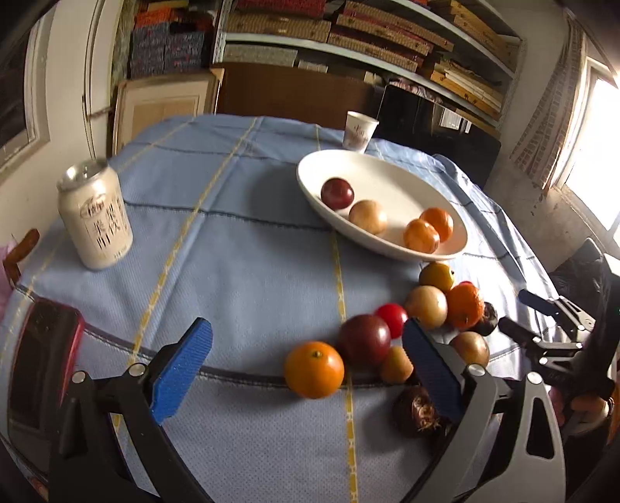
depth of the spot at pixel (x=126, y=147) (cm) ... 31.2
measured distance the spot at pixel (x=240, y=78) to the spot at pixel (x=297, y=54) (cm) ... 34.5
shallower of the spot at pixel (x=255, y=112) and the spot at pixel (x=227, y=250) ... spot at pixel (x=227, y=250)
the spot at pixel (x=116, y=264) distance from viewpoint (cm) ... 17.4
